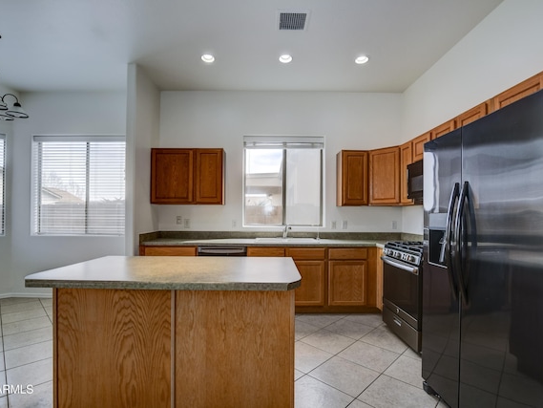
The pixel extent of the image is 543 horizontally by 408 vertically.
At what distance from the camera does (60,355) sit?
4.76 feet

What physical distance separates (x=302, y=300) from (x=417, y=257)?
151cm

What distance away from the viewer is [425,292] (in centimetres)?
202

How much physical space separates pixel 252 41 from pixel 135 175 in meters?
2.05

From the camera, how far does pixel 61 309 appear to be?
4.77 feet

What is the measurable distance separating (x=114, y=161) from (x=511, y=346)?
4.71 metres

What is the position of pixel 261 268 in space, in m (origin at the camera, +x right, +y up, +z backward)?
(-0.06, -0.41, -1.65)

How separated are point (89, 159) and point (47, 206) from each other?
38.3 inches

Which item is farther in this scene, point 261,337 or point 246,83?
point 246,83

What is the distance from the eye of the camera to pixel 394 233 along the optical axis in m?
3.95

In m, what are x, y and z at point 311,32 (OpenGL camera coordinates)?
(0.40, 1.72, -2.66)

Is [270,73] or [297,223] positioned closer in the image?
[270,73]

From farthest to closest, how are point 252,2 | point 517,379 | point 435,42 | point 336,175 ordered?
point 336,175, point 435,42, point 252,2, point 517,379

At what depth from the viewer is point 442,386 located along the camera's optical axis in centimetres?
175

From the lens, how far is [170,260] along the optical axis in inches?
76.2

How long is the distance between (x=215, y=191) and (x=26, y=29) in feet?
8.25

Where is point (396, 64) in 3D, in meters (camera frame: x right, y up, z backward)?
(1.53, 1.71, -3.24)

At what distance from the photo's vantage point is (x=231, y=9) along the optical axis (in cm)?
235

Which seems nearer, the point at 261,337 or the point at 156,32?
the point at 261,337

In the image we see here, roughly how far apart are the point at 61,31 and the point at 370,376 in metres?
4.32

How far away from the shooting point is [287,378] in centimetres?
142

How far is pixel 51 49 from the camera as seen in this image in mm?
2970

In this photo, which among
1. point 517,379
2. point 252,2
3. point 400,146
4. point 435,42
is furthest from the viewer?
point 400,146
